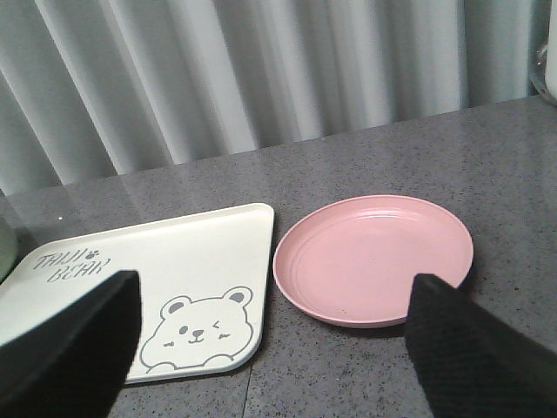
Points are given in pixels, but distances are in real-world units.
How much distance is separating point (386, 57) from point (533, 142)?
10.17 inches

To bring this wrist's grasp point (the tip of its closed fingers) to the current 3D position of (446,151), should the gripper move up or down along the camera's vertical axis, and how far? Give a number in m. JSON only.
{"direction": "up", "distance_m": 0.094}

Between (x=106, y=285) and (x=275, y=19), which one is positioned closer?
(x=106, y=285)

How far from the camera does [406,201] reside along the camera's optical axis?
1.617 feet

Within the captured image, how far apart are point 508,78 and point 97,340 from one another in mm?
804

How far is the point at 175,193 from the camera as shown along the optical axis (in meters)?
0.72

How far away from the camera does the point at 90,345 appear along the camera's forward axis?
0.297 ft

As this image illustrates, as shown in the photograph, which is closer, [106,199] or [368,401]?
[368,401]

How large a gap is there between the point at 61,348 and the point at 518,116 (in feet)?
2.37

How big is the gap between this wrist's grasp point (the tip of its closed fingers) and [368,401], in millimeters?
252

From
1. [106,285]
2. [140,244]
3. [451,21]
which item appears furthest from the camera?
[451,21]

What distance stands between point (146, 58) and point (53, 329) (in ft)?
2.39

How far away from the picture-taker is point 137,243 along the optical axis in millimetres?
599

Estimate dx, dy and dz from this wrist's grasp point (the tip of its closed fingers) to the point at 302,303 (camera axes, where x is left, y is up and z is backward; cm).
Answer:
(-2.2, -7.2, -29.0)

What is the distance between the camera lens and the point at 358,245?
1.566 feet

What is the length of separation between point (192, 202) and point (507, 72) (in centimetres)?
56.4

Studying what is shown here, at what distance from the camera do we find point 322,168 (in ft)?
2.21

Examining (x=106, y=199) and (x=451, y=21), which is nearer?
(x=451, y=21)

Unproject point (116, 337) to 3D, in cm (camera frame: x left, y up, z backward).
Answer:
(3.8, -3.3, -10.3)

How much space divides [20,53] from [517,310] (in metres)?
0.84

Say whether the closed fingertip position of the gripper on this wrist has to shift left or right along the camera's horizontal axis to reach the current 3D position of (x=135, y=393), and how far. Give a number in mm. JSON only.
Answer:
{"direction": "left", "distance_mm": 128}

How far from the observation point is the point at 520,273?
398mm

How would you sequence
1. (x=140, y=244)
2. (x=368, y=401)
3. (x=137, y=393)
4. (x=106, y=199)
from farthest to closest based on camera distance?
(x=106, y=199) > (x=140, y=244) > (x=137, y=393) > (x=368, y=401)

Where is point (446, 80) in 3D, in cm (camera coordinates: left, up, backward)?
(-27.8, 19.2, -72.6)

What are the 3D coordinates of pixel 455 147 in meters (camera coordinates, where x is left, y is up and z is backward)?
(-0.254, 0.069, -0.627)

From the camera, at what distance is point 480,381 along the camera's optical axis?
0.09 metres

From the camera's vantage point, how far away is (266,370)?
374 mm
